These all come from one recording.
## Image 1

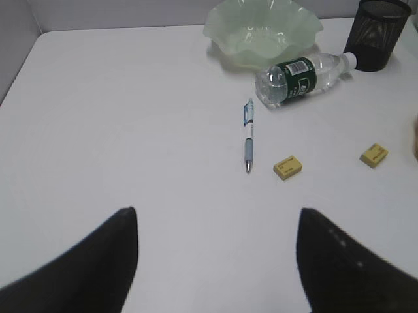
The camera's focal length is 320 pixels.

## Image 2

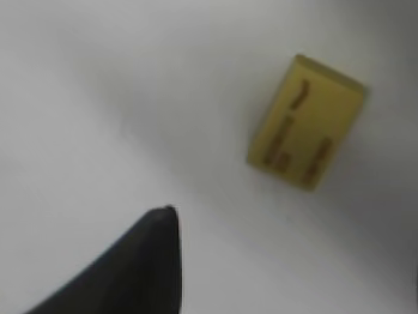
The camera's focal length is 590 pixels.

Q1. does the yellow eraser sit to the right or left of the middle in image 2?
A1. right

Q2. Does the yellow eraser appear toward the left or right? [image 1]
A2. right

